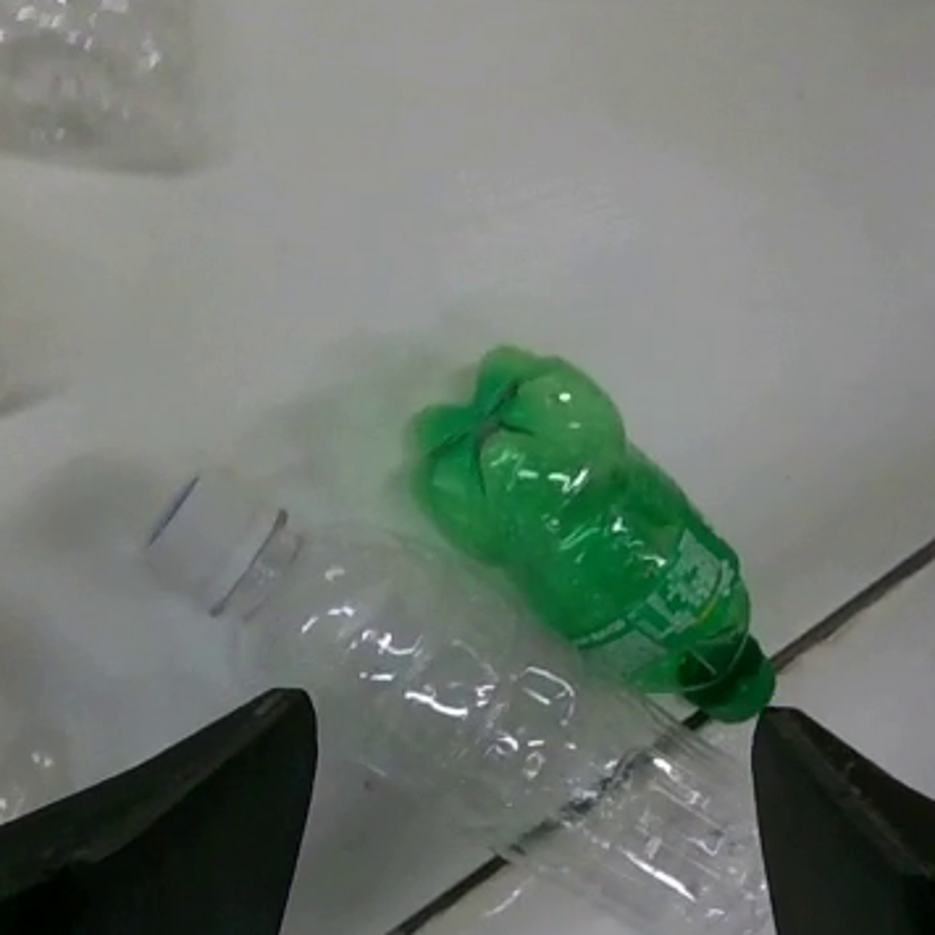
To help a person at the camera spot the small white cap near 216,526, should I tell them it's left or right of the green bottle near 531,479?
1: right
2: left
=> 2: left
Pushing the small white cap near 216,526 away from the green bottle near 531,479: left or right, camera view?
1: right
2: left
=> 2: left
